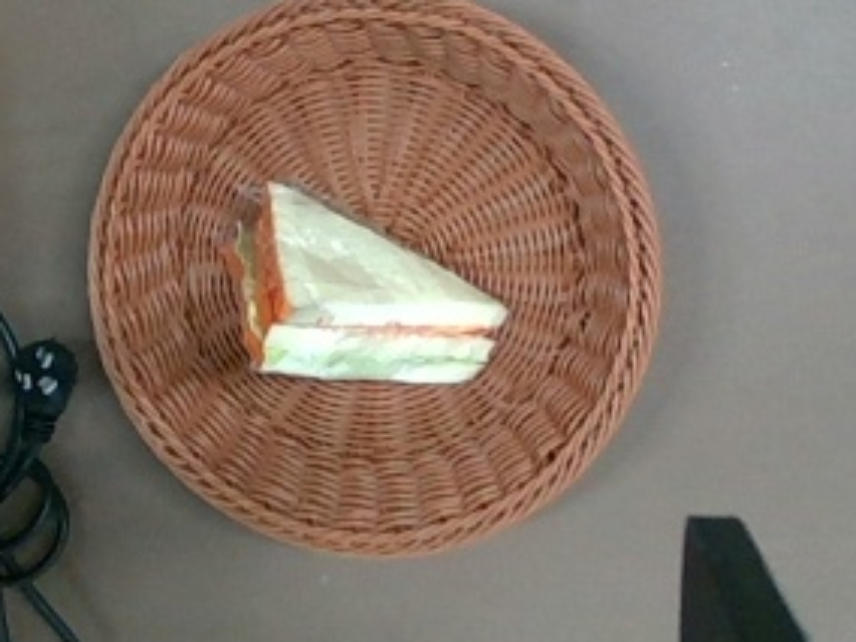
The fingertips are 0.482 m off the table.
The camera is 0.640 m above the table.
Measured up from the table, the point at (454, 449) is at 0.022 m.
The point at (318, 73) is 0.019 m above the table.
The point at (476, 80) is 0.024 m above the table.
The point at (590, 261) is 0.021 m above the table.
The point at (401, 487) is 0.029 m above the table.
